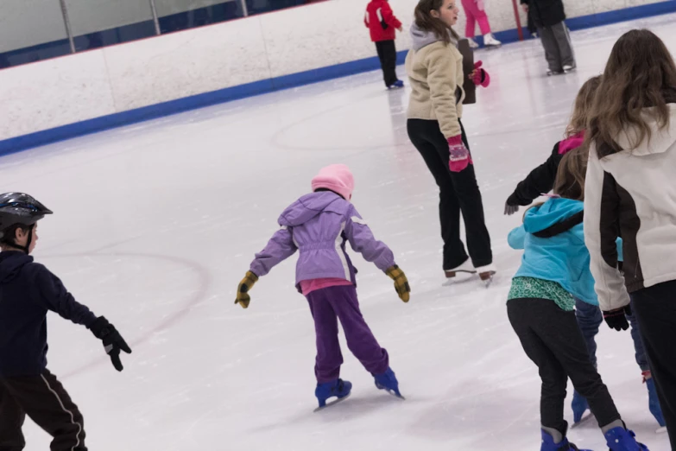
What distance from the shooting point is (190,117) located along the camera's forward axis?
89.6 feet

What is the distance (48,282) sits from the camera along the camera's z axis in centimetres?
581

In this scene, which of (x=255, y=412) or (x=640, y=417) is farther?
(x=255, y=412)

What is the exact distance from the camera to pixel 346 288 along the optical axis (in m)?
6.74

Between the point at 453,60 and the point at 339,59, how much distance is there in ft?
73.5

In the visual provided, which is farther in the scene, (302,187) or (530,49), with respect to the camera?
(530,49)

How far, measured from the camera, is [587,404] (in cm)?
579

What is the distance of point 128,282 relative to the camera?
37.9 feet

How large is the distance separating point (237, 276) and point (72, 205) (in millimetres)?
6862

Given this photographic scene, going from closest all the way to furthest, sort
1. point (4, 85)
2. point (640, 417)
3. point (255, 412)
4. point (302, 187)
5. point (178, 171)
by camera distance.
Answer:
point (640, 417) → point (255, 412) → point (302, 187) → point (178, 171) → point (4, 85)

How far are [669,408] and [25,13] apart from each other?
77.3ft

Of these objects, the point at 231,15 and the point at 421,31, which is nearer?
the point at 421,31

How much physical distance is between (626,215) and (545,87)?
50.7 feet

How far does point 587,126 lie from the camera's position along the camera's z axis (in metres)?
4.42

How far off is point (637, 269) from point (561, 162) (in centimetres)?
128

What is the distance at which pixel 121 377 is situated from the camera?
27.5ft

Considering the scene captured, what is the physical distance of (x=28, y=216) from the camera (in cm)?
594

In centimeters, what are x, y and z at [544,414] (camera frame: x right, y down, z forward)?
(57, 52, 535)

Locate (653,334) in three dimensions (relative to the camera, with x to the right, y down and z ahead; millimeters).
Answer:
(701, 243, 4336)

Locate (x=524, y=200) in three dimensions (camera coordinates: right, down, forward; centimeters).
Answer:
(61, -8, 632)

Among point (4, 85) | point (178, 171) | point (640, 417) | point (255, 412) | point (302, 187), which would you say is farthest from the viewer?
point (4, 85)

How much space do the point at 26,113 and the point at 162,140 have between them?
4568 millimetres

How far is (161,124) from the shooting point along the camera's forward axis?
2694 centimetres
